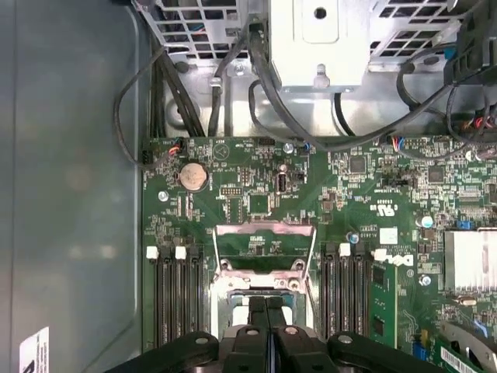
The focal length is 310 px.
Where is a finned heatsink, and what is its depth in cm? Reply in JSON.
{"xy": [474, 260], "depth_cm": 21.6}
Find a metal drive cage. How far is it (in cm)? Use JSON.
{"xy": [318, 40], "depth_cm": 15.0}
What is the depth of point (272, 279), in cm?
22.3
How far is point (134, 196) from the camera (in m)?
0.226
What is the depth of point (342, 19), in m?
0.150
